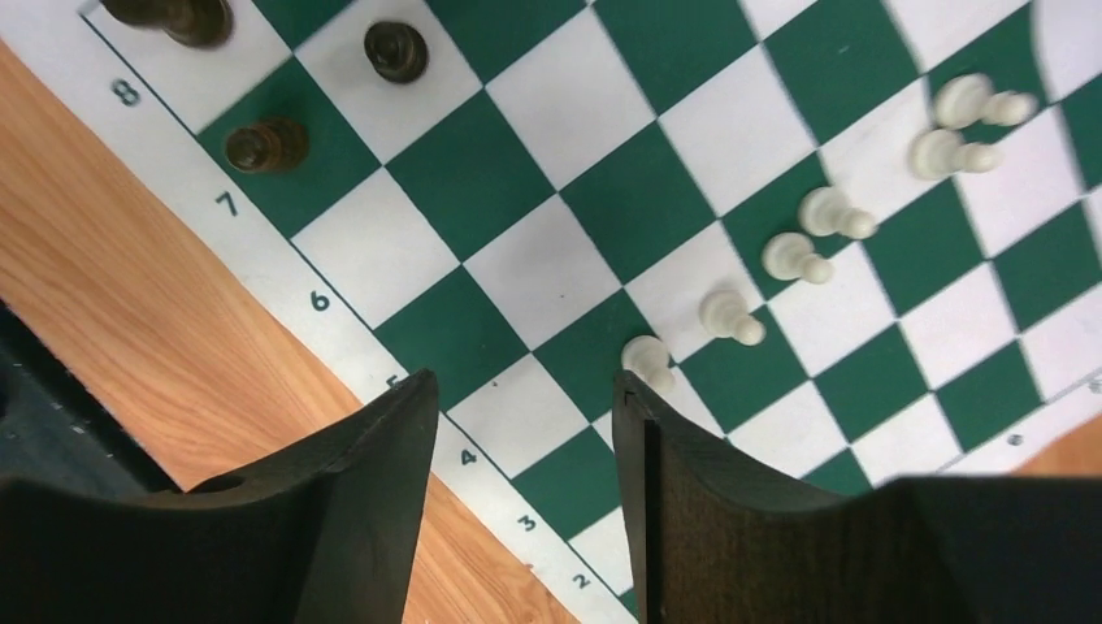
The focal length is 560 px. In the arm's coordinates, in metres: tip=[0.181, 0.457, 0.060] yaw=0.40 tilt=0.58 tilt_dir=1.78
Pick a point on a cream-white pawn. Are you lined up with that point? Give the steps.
Cream-white pawn: at (942, 156)
Going straight down, the gripper lands at: (514, 335)
Error right in the image ≈ 0.139 m
Error up in the image ≈ 0.057 m
Image right, in the arm's axes = (cos(yaw), sin(yaw)) = (cos(0.40), sin(0.40)) = (0.921, 0.389)
Image up, in the arm's axes = (-sin(yaw), cos(yaw)) = (-0.389, 0.921)
Move = error right × image right + error up × image up = 0.139 × (0.921, 0.389) + 0.057 × (-0.389, 0.921) = (0.106, 0.107) m
New position = tip + move = (0.181, 0.457) + (0.106, 0.107) = (0.287, 0.564) m
Distance to move = √(0.106² + 0.107²) = 0.151 m
Lined up (within 0.02 m)? 0.151 ≥ 0.02, so no
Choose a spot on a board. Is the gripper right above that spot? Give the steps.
Board: at (511, 220)
Going straight down, the gripper lands at: (514, 335)
Error right in the image ≈ -0.001 m
Error up in the image ≈ 0.038 m
Image right, in the arm's axes = (cos(yaw), sin(yaw)) = (cos(0.40), sin(0.40)) = (0.921, 0.389)
Image up, in the arm's axes = (-sin(yaw), cos(yaw)) = (-0.389, 0.921)
Move = error right × image right + error up × image up = -0.001 × (0.921, 0.389) + 0.038 × (-0.389, 0.921) = (-0.016, 0.035) m
New position = tip + move = (0.181, 0.457) + (-0.016, 0.035) = (0.165, 0.492) m
Distance to move = √((-0.016)² + 0.035²) = 0.038 m
Lined up (within 0.02 m)? 0.038 ≥ 0.02, so no
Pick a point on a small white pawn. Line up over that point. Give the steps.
Small white pawn: at (790, 259)
Going straight down, the gripper lands at: (514, 335)
Error right in the image ≈ 0.091 m
Error up in the image ≈ 0.025 m
Image right, in the arm's axes = (cos(yaw), sin(yaw)) = (cos(0.40), sin(0.40)) = (0.921, 0.389)
Image up, in the arm's axes = (-sin(yaw), cos(yaw)) = (-0.389, 0.921)
Move = error right × image right + error up × image up = 0.091 × (0.921, 0.389) + 0.025 × (-0.389, 0.921) = (0.074, 0.058) m
New position = tip + move = (0.181, 0.457) + (0.074, 0.058) = (0.255, 0.515) m
Distance to move = √(0.074² + 0.058²) = 0.094 m
Lined up before the move (within 0.02 m)? 0.094 ≥ 0.02, so no
